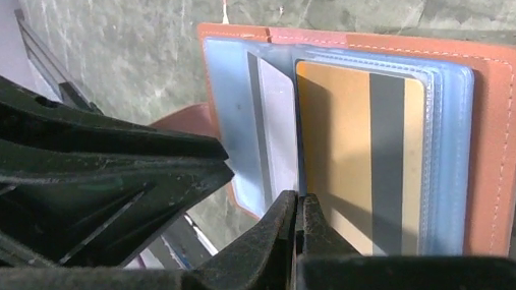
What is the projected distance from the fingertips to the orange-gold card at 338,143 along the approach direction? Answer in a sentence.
The remaining forward travel before the fingers are even with the orange-gold card at 338,143 is 9mm.

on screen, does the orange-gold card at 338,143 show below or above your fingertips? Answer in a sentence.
In the image, the orange-gold card at 338,143 is above the fingertips.

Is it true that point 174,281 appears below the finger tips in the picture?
Yes.

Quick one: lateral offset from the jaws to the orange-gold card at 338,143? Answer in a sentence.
Measured left/right from the fingertips, the orange-gold card at 338,143 sits 11mm to the right.

